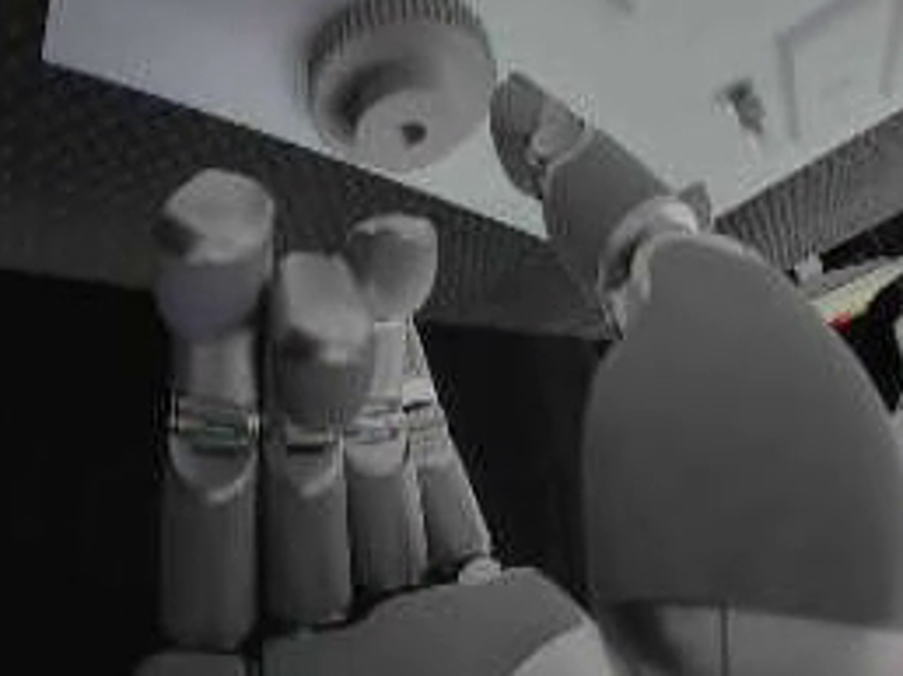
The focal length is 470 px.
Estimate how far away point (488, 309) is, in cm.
39.6
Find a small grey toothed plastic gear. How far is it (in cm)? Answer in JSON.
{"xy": [400, 78], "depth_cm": 12.4}
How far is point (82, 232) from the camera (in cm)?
15.3
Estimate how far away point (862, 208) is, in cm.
47.4
